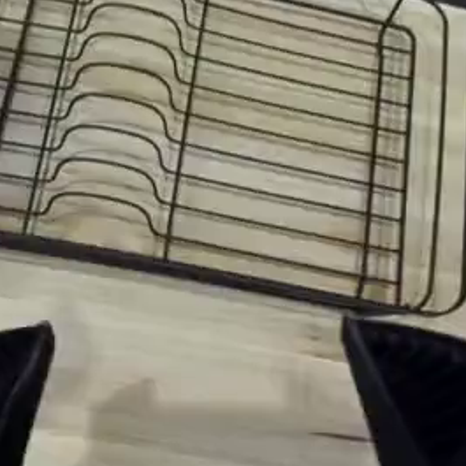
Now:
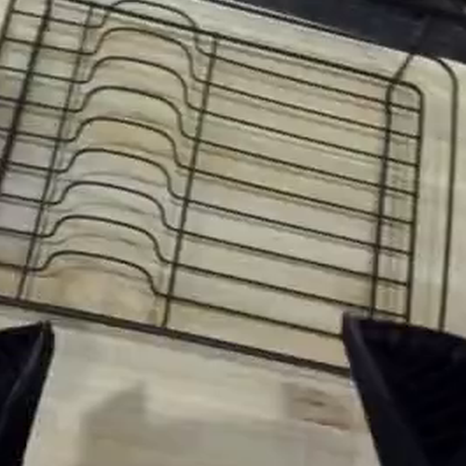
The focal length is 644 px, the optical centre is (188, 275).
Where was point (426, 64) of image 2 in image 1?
[418, 7]
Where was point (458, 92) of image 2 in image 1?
[448, 34]
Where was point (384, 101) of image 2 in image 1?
[376, 44]
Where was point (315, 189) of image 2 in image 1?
[309, 130]
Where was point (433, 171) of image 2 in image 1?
[425, 112]
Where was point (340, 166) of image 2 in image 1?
[333, 108]
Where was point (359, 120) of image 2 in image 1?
[352, 63]
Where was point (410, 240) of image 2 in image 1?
[402, 178]
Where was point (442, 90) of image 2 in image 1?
[433, 33]
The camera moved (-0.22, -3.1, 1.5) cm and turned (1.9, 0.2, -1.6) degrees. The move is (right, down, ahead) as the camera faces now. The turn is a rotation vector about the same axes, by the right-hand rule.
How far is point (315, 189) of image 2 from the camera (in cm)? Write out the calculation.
Same point in image 1: (309, 130)
Lens distortion: small
Corrected for the turn = (309, 130) rotated by (-1.9, -0.2, 1.6) degrees = (310, 156)
Parallax in y = 156 − 189 = -33 px
Pixels from centre = 156 − 275 = -119 px
Depth = (focal length × move down − pixels from centre × move ahead) / parallax = (644 × (-3.1) − (-119) × 1.5) / (-33) = (-1996.4 − (-178.5)) / (-33) = -1817.9 / (-33) = 55.1 cm
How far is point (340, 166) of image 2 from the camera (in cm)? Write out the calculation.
Same point in image 1: (333, 108)
Lens distortion: small
Corrected for the turn = (333, 108) rotated by (-1.9, -0.2, 1.6) degrees = (334, 135)
Parallax in y = 135 − 166 = -31 px
Pixels from centre = 135 − 275 = -140 px
Depth = (focal length × move down − pixels from centre × move ahead) / parallax = (644 × (-3.1) − (-140) × 1.5) / (-31) = (-1996.4 − (-210)) / (-31) = -1786.4 / (-31) = 57.6 cm
